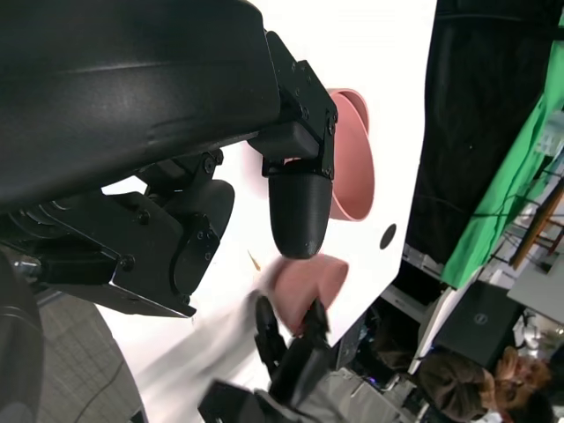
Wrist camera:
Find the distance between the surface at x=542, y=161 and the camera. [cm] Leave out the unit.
106.2

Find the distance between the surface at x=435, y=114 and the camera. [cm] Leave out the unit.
90.2

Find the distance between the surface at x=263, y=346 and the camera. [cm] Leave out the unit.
44.0

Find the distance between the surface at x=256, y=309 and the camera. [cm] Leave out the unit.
44.8

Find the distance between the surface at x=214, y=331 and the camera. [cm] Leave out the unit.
42.0

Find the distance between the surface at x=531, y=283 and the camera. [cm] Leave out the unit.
137.3

